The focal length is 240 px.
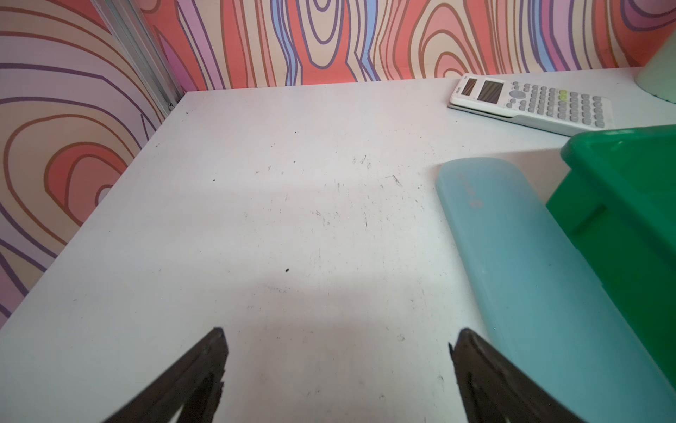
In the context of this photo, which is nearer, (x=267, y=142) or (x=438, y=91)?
(x=267, y=142)

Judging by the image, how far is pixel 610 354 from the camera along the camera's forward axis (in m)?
0.129

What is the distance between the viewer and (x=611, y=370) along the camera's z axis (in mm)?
125

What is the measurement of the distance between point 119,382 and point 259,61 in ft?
1.324

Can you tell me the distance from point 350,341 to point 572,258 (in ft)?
0.534

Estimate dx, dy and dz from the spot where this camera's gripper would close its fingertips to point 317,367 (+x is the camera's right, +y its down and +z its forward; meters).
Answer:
(-0.014, 0.042, 0.052)

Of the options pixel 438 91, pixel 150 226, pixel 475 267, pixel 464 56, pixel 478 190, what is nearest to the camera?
pixel 475 267

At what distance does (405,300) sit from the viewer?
0.552 feet

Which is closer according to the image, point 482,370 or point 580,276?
point 482,370

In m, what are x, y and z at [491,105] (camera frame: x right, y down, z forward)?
(0.187, -0.117, 0.288)

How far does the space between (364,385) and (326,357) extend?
0.027 metres

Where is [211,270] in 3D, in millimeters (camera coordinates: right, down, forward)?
(-104, 47, 192)

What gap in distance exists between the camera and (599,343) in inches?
5.23

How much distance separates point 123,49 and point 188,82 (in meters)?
0.086

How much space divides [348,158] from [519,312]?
19.3 centimetres

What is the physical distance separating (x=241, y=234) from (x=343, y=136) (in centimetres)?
16.2

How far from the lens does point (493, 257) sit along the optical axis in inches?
6.59

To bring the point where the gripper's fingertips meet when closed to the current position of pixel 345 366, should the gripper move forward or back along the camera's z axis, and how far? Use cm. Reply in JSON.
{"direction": "forward", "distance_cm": 5.1}

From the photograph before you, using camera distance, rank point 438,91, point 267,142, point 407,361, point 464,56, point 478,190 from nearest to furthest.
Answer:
point 407,361, point 478,190, point 267,142, point 438,91, point 464,56

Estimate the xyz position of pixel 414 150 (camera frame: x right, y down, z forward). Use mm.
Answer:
(85, -60, 267)

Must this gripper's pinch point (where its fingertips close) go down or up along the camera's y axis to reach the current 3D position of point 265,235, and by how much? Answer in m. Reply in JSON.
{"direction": "up", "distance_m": 0.027}

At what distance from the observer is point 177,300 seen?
178mm

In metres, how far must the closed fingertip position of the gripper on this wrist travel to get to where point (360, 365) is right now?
0.067

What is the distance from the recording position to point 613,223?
0.153m

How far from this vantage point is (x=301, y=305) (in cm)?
17.0

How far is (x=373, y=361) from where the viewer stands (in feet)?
0.484

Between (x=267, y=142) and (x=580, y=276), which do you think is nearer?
(x=580, y=276)
